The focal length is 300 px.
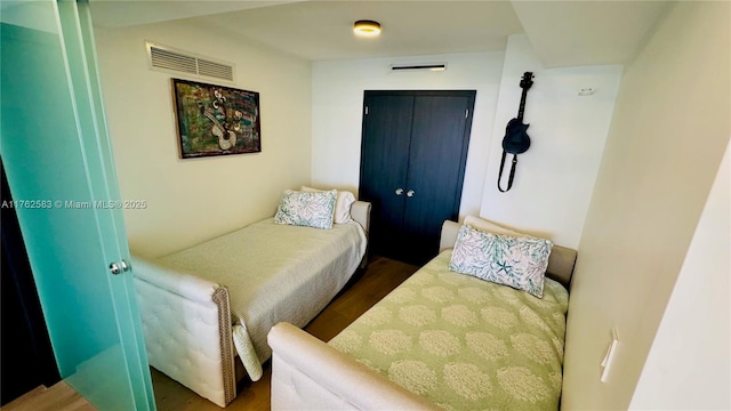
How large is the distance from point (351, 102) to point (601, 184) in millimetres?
2353

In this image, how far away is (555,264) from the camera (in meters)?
2.06

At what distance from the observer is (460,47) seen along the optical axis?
244cm

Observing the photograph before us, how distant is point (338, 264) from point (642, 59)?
2225mm

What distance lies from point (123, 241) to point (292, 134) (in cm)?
231

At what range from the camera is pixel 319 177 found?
3.58m

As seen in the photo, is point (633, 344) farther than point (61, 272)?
No

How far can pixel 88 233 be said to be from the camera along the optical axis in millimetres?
1123

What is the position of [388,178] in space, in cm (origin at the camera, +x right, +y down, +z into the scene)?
(25, -29, 319)

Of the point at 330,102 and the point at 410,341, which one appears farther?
the point at 330,102

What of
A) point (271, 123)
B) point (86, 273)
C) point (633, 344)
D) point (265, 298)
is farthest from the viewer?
point (271, 123)

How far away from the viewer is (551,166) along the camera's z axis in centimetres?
210

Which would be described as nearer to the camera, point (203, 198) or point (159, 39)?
point (159, 39)

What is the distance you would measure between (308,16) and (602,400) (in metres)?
2.26

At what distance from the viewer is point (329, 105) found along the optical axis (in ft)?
10.9

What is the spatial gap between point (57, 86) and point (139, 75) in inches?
42.9

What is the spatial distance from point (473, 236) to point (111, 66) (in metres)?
2.51

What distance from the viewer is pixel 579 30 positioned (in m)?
1.26

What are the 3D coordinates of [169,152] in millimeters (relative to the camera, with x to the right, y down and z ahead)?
(-1401, -380, 2117)

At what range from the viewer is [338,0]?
164 centimetres

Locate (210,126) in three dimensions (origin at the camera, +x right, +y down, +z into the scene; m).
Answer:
(-1.22, -0.62, 2.33)

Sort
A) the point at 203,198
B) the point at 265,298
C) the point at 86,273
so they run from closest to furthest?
1. the point at 86,273
2. the point at 265,298
3. the point at 203,198

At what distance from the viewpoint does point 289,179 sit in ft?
10.7
